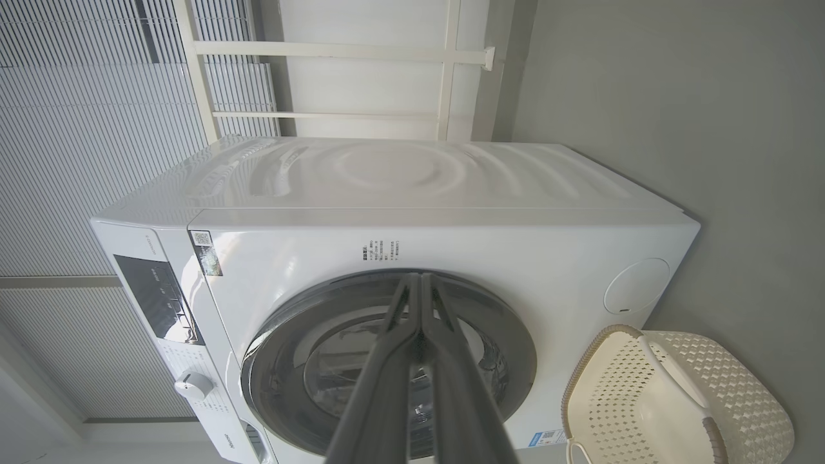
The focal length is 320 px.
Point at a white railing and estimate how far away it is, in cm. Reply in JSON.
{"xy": [445, 55], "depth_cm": 111.8}
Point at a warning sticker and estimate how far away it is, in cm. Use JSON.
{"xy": [382, 250], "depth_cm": 41.0}
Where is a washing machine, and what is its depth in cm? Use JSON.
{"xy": [265, 245], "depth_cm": 39.6}
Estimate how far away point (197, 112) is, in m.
1.258
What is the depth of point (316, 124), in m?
1.253
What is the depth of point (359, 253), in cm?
41.0
